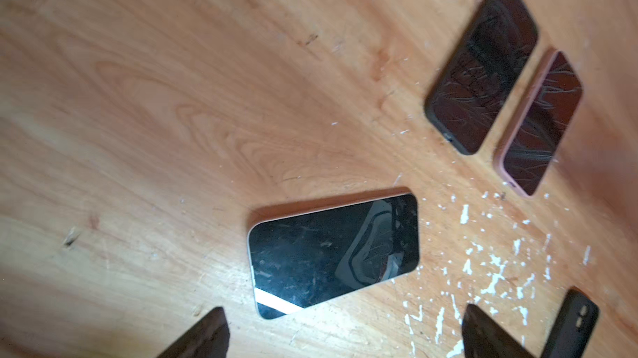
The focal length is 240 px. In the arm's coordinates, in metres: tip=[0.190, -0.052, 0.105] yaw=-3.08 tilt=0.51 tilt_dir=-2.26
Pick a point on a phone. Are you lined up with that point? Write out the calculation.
Phone: pixel (322, 254)
Where the gripper would land: (295, 245)
Offset right in the image ≈ 0.021 m
Offset up in the image ≈ -0.010 m
Image right, in the arm's axes = (cos(yaw), sin(yaw)) = (cos(-3.08), sin(-3.08)) = (-0.998, -0.062)
Image up, in the arm's axes = (-sin(yaw), cos(yaw)) = (0.062, -0.998)
Move = offset right × image right + offset up × image up = 0.021 × (-0.998, -0.062) + (-0.010) × (0.062, -0.998) = (-0.022, 0.009) m
Goal = tip + move = (0.190, -0.052) + (-0.022, 0.009) = (0.168, -0.043) m
Distance to move = √((-0.022)² + 0.009²) = 0.024 m
Lined up (within 0.02 m)? 0.024 ≥ 0.02, so no
